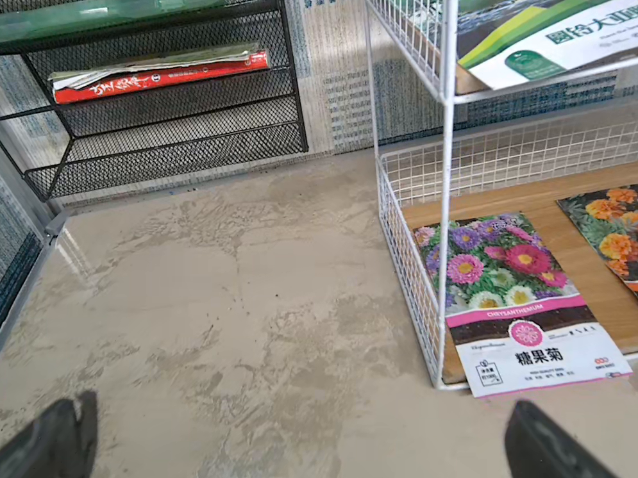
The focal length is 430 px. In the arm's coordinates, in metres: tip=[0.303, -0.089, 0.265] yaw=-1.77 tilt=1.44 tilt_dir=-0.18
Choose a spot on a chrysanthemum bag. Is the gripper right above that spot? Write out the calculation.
Chrysanthemum bag: at (507, 297)
Going straight down, the gripper lands: below the picture
Error right in the picture ≈ 0.150 m
Error up in the picture ≈ 0.206 m
Picture right, in the arm's axes = (cos(yaw), sin(yaw)) = (cos(-1.77), sin(-1.77)) = (-0.198, -0.980)
Picture up, in the arm's axes = (-sin(yaw), cos(yaw)) = (0.980, -0.198)
Move = error right * picture right + error up * picture up = 0.150 * (-0.198, -0.980) + 0.206 * (0.980, -0.198) = (0.172, -0.188) m
Goal = tip + move = (0.303, -0.089) + (0.172, -0.188) = (0.475, -0.277) m
Distance to move = sqrt(0.172^2 + (-0.188)^2) = 0.255 m
Lined up (within 0.02 m)? 0.255 >= 0.02, so no
